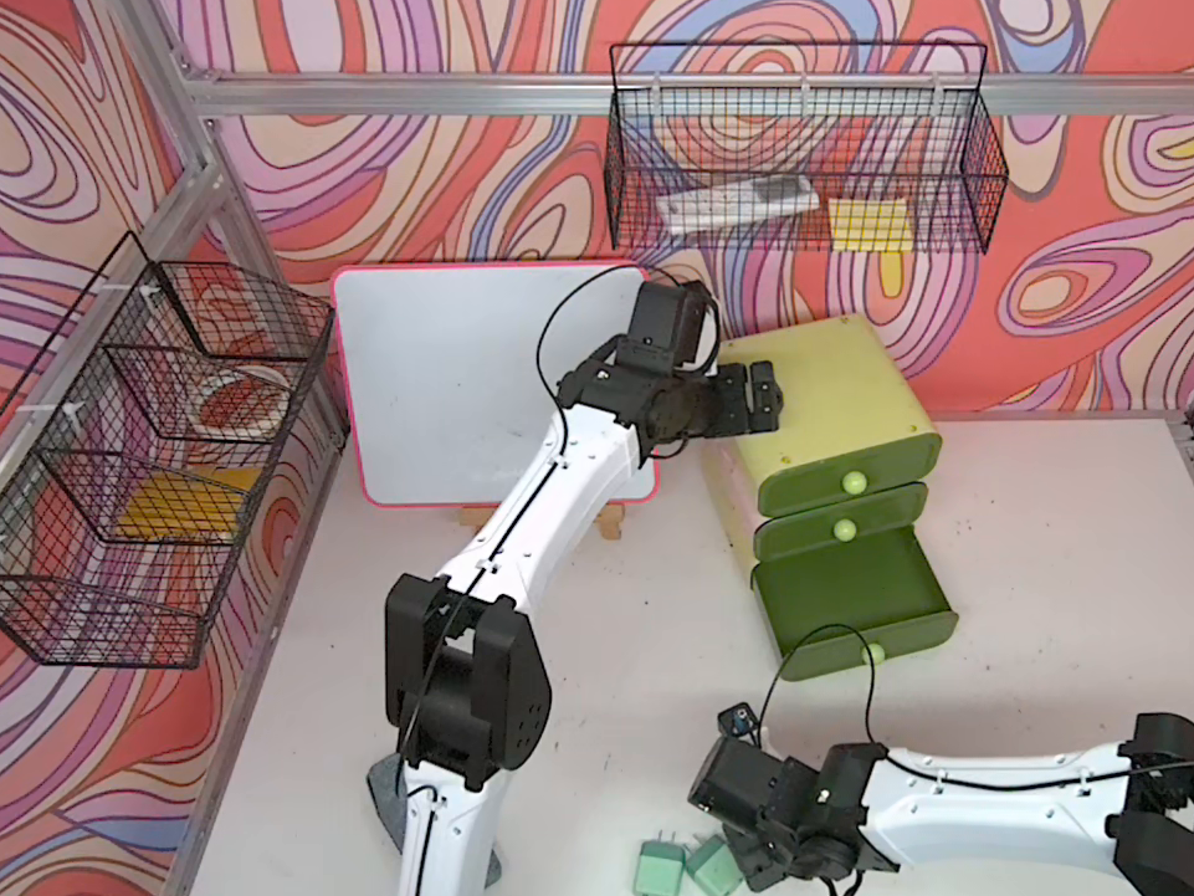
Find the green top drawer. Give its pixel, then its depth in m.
(907, 459), 0.922 m
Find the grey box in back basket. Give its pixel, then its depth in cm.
(702, 205), 90.6 cm
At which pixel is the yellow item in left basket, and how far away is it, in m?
(170, 505), 0.729 m
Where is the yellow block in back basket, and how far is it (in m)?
(866, 218), 0.922 m
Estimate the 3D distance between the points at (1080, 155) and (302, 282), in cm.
89.4
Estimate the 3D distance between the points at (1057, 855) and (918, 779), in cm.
9.4
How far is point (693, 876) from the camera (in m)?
0.839
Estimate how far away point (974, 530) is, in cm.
111.5
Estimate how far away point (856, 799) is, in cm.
60.8
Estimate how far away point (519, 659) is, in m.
0.561
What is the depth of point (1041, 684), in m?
1.001
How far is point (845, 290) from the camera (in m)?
1.116
